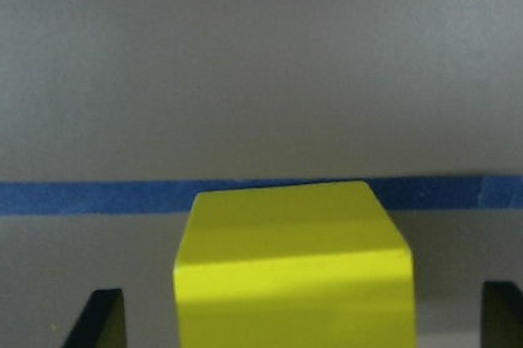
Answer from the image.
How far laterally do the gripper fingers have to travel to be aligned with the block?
Looks like 0.4 centimeters left.
